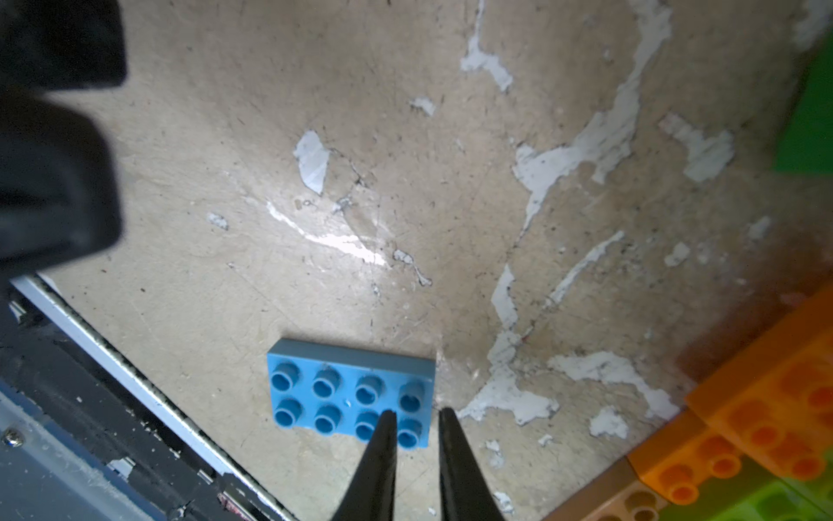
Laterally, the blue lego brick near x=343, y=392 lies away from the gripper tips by 28 mm left.
